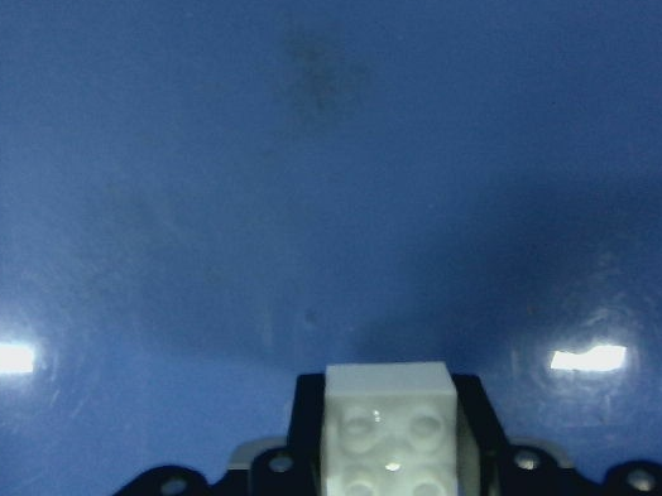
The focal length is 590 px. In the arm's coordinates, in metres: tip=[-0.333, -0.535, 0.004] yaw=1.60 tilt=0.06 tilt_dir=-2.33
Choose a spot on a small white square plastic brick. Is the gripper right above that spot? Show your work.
Small white square plastic brick: at (391, 413)
Where the gripper would land: (393, 405)
Gap right in the picture ≈ -0.001 m
Gap up in the picture ≈ 0.011 m
Picture right, in the arm's axes = (cos(yaw), sin(yaw)) = (cos(1.60), sin(1.60)) = (-0.029, 1.000)
Picture up, in the arm's axes = (-sin(yaw), cos(yaw)) = (-1.000, -0.029)
Move = gap right · picture right + gap up · picture up = -0.001 · (-0.029, 1.000) + 0.011 · (-1.000, -0.029) = (-0.011, -0.001) m
Goal = tip + move = (-0.333, -0.535) + (-0.011, -0.001) = (-0.344, -0.536) m
Length of the move = √((-0.011)² + (-0.001)²) = 0.011 m
Lined up (within 0.02 m)? 0.011 < 0.02, so yes
